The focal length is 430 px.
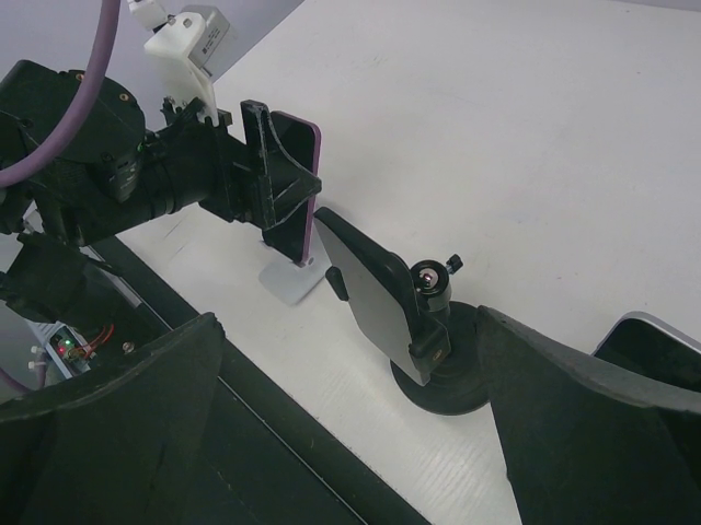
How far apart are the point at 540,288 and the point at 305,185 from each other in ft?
0.839

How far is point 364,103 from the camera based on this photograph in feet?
2.101

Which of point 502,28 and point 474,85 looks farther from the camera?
point 502,28

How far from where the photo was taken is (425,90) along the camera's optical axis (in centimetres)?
61.9

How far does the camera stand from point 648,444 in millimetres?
62

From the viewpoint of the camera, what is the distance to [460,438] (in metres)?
0.382

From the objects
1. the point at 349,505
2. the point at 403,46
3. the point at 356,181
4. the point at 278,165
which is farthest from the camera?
the point at 403,46

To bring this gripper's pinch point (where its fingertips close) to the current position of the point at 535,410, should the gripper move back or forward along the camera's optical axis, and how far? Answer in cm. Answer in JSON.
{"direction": "back", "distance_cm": 4.8}

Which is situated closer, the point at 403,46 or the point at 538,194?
the point at 538,194

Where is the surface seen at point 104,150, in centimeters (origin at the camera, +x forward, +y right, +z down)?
(22.8, -13.3, -6.4)

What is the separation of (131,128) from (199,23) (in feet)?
0.323

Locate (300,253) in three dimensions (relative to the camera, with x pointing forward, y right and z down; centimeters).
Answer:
(45.6, -5.4, -1.6)

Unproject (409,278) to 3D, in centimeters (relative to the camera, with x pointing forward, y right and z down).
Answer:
(19.8, 2.6, 0.5)

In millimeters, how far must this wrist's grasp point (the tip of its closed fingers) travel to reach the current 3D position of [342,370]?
306

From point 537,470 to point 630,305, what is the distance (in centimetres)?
37.0

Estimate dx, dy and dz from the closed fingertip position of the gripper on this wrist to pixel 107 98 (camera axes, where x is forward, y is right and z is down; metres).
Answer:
(0.068, -0.124, -0.105)

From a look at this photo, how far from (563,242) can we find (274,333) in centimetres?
32.9

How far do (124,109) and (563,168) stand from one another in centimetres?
45.5

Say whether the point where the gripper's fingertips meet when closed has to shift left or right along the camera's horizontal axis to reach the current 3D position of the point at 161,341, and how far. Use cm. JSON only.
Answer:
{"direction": "left", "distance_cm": 4.9}

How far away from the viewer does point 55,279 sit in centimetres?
43.9

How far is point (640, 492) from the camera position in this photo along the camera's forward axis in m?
0.066

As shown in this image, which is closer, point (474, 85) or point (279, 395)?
point (279, 395)

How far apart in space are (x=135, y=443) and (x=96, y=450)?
0.046 feet

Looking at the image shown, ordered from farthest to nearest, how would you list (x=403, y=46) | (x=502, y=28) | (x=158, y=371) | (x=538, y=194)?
(x=403, y=46)
(x=502, y=28)
(x=538, y=194)
(x=158, y=371)

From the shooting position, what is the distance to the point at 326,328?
0.471 m

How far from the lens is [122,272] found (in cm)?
59.7

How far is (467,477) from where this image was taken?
36.5 cm
